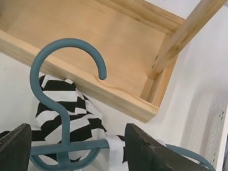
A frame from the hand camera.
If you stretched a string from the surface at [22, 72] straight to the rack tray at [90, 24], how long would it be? 18.4 cm.
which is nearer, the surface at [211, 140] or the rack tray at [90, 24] The surface at [211, 140].
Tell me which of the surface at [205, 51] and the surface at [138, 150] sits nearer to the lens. The surface at [138, 150].
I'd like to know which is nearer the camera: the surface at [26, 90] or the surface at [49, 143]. The surface at [49, 143].
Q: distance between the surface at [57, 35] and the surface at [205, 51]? 33.8 cm.
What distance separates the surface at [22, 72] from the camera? 45.6 cm.
